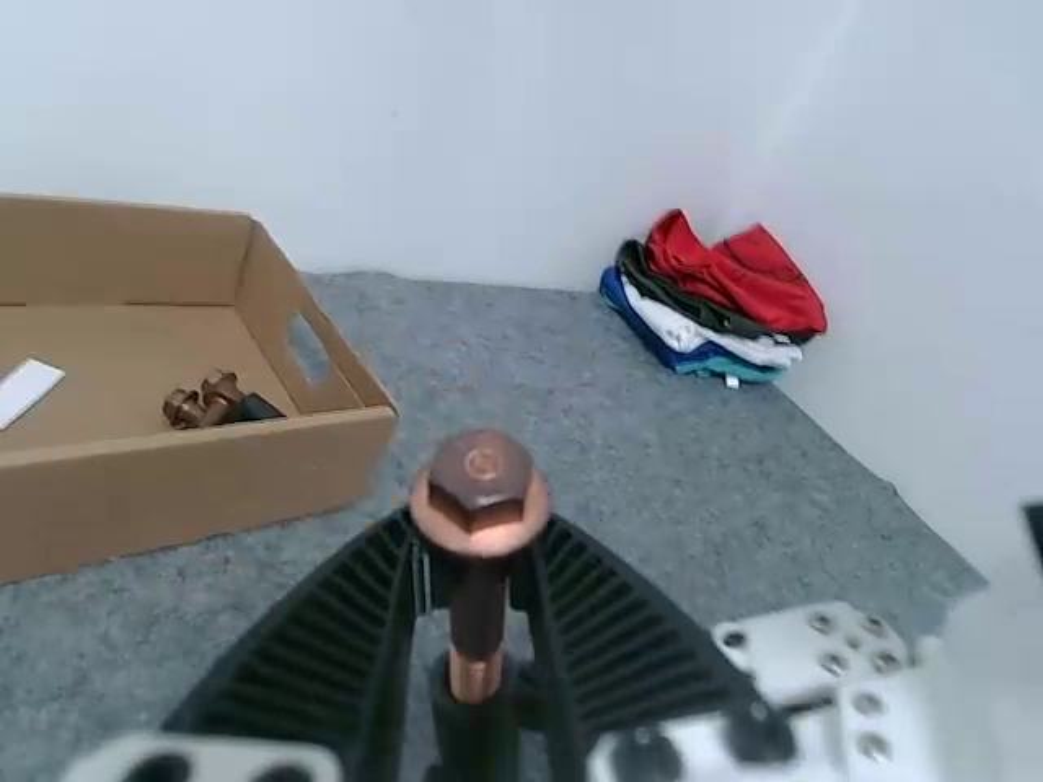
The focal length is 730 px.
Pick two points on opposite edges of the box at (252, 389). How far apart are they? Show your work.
Actual size ≈ 16.2 cm
Edges: (56, 389), (382, 389)
Apparent size = 382 − 56 = 326 px
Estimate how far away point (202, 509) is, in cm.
32.0
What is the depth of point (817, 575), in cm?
52.5
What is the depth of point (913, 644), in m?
0.50
